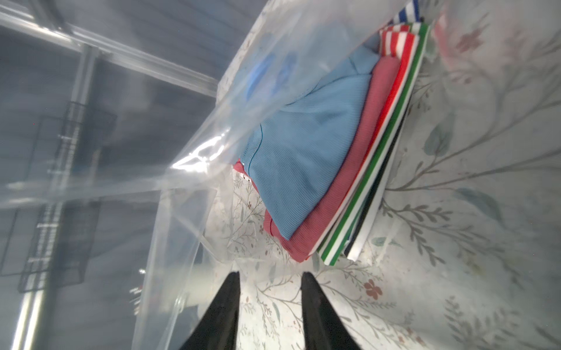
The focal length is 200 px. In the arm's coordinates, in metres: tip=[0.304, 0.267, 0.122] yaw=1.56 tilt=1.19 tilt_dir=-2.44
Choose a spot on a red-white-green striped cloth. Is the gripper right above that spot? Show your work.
Red-white-green striped cloth: pixel (402, 44)
Spot straight below the gripper: (396, 269)
Error right in the picture ~ 0.050 m
Error up in the picture ~ 0.138 m
Picture right, in the arm's axes = (cos(yaw), sin(yaw)) = (cos(1.56), sin(1.56)) = (0.011, 1.000)
Picture up, in the arm's axes = (-sin(yaw), cos(yaw)) = (-1.000, 0.011)
Move = error right * picture right + error up * picture up = 0.050 * (0.011, 1.000) + 0.138 * (-1.000, 0.011) = (-0.137, 0.052) m
Target = tip + move = (0.304, 0.267) + (-0.137, 0.052) = (0.167, 0.319) m
Length of the move = sqrt((-0.137)**2 + 0.052**2) = 0.147 m
Lined up (within 0.02 m)? 0.147 >= 0.02, so no
